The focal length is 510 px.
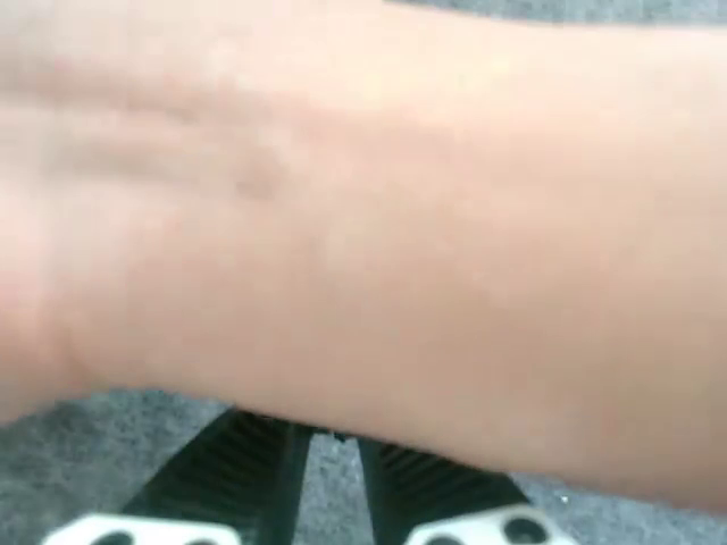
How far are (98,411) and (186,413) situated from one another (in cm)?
2.2

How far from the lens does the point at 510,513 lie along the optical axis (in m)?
0.073

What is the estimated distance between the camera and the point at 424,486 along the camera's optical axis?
0.081 metres

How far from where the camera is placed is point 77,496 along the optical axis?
0.426 ft

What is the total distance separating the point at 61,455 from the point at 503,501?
114mm

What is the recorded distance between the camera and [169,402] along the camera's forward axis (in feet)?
0.456

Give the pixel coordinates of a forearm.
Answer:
(398, 227)

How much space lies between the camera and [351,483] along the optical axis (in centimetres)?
14.3

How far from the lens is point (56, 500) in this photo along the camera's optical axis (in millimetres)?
129

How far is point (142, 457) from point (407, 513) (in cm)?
8.9

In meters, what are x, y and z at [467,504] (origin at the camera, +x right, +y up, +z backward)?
(0.013, -0.034, -0.076)

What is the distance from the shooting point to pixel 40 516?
5.01 inches

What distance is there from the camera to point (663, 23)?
0.208 m

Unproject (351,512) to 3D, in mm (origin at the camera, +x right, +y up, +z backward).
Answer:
(-7, -66, -142)
